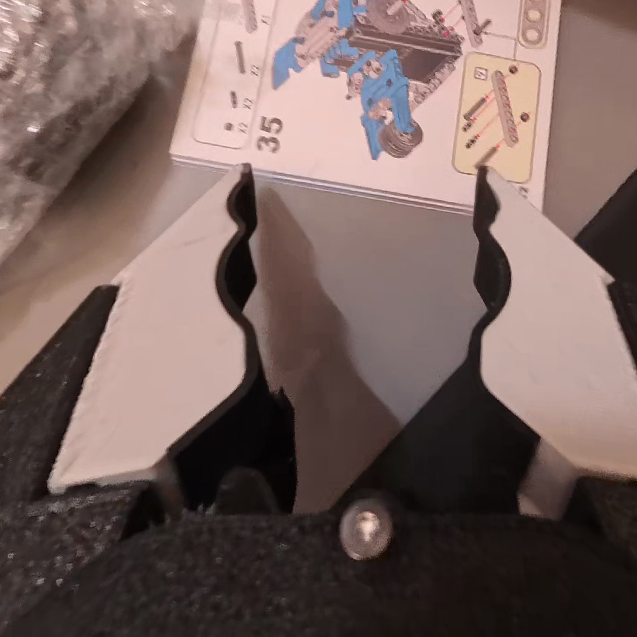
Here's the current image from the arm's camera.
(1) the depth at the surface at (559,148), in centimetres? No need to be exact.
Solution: 16cm.
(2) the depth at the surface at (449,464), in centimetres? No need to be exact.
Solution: 15cm.
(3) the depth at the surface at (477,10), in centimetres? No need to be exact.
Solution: 15cm.
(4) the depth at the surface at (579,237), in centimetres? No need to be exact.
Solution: 15cm.
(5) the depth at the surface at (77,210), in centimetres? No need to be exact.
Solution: 16cm.
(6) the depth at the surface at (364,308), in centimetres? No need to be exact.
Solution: 16cm.
